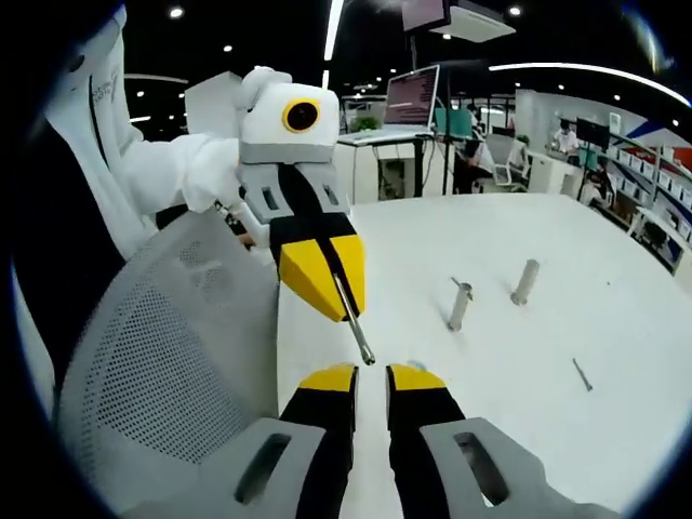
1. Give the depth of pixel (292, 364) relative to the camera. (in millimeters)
about 223 millimeters
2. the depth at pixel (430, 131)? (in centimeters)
about 59.6 centimeters
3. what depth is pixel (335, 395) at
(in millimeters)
about 82 millimeters
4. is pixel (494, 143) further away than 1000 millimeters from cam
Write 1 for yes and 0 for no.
1
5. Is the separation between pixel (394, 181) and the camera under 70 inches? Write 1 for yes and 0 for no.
0
